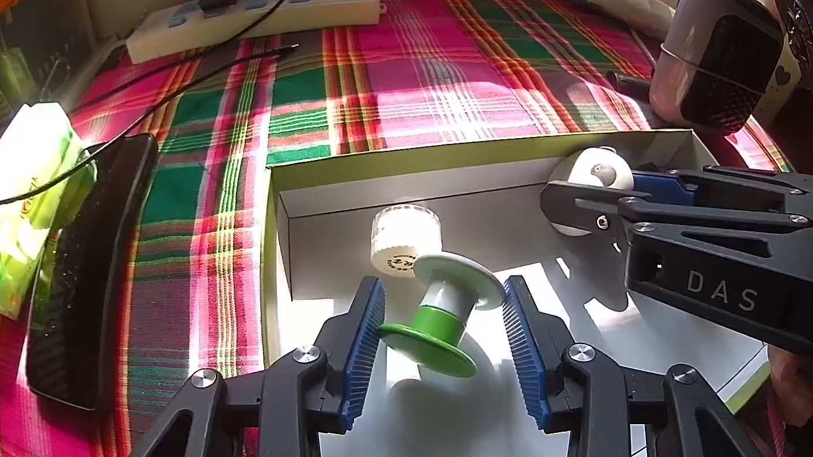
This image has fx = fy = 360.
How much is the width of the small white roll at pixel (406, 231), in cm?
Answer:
2.6
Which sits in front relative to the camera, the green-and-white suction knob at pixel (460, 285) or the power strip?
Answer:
green-and-white suction knob
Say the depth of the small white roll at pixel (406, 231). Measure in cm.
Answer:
12.7
